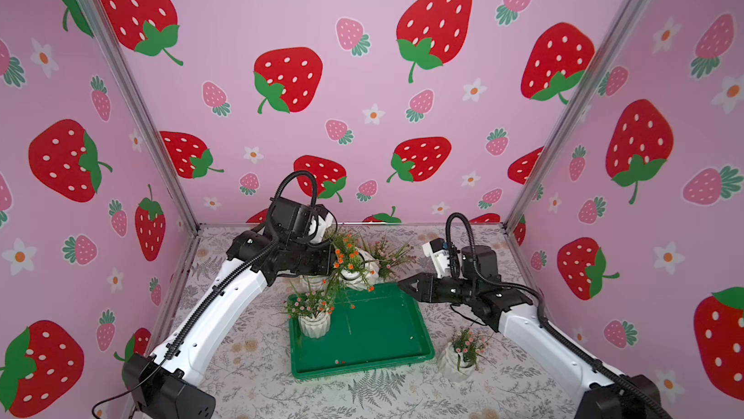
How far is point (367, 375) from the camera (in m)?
0.886
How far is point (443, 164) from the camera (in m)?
1.082
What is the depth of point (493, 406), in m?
0.837
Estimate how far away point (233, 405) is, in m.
0.841
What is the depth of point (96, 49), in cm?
77.6
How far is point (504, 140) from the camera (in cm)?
102.4
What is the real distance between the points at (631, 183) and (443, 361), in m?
0.597
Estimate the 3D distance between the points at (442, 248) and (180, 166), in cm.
85.5
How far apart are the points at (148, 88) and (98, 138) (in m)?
0.219
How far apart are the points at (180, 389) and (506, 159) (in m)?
1.100
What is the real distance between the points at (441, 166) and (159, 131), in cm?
87.2
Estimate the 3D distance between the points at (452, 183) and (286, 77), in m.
0.631
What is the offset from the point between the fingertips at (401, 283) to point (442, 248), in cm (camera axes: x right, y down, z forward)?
8.1, -8.6, -6.5
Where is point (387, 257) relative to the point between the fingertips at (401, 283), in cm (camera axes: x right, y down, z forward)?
-1.1, -6.5, 14.1
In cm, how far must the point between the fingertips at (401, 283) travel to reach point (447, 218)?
20.3
